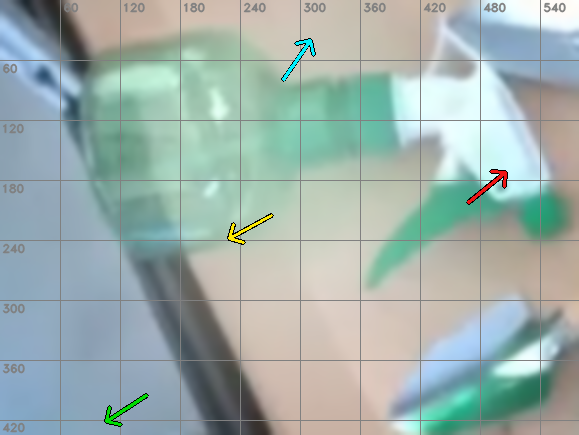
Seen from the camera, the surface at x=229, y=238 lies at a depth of 15.2 inches.
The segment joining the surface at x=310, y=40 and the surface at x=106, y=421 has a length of 51.1 inches.
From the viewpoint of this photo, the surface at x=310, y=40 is 16.6 inches away.
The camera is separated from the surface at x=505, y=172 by 14.0 inches.
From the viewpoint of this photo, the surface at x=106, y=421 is 63.3 inches away.
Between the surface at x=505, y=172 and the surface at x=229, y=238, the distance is 4.3 inches.
